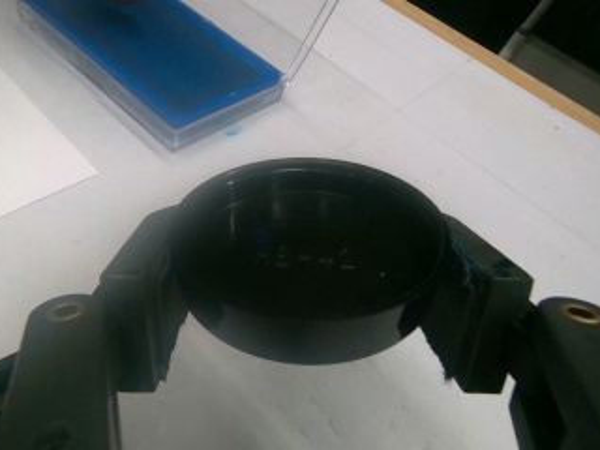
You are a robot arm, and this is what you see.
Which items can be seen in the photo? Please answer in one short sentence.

A round black object, dark gripper fingers, a clear and blue box, and a piece of white paper on a pale table are visible.

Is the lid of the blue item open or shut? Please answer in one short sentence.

Its transparent lid is open.

Which one is more in the foreground, the round black cap at x=310, y=257 or the spot at x=173, y=192?

The round black cap at x=310, y=257.

Distance from the spot at x=15, y=160 to the spot at x=285, y=284?

15.1 cm.

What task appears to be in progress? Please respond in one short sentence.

The gripper appears to be grasping a round black item in order to move it.

I'd like to know the distance between the round black cap at x=310, y=257 and the spot at x=64, y=272.

10.6 cm.

Out of the spot at x=222, y=242 and the spot at x=64, y=272, which is closer in?

The spot at x=222, y=242.

